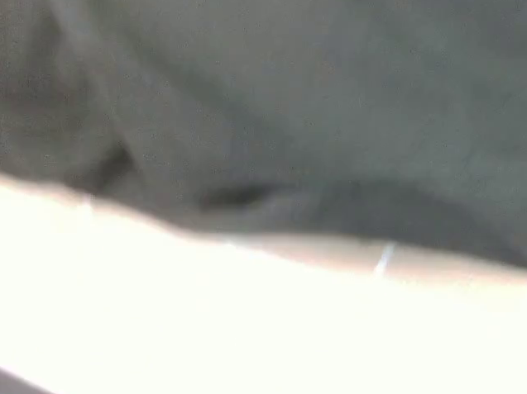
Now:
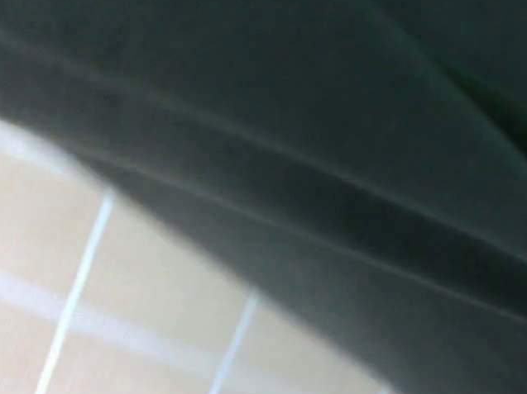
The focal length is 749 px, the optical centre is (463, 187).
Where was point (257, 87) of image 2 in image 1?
out of view
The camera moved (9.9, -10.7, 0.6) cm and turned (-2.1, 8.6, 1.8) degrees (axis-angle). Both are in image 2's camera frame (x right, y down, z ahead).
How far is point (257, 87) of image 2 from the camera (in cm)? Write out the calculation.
In image 1: out of view, so can't triangulate
Estimated depth ≈ 17.8 cm
